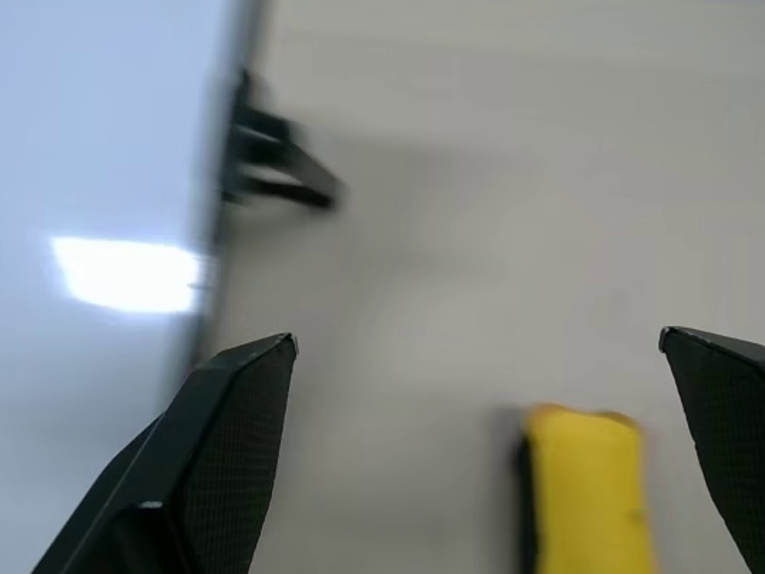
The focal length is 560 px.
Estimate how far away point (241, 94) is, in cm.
16.6
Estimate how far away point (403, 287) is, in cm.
25.4
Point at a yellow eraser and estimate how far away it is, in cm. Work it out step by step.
Pixel: (590, 527)
Endpoints: (517, 524), (648, 524)
Size in the image = 648 - 517 = 131 px
Actual size ≈ 4.2 cm
Depth = focal length × actual size / size in the image = 560 × 4.2 / 131 = 18.0 cm
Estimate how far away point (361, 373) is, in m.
0.224
